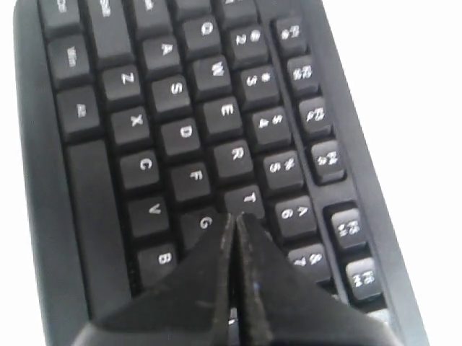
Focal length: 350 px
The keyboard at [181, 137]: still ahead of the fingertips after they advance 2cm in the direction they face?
Yes
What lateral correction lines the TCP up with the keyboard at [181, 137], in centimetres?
The arm's lateral step to align the jaws with the keyboard at [181, 137] is 2.1cm to the left.
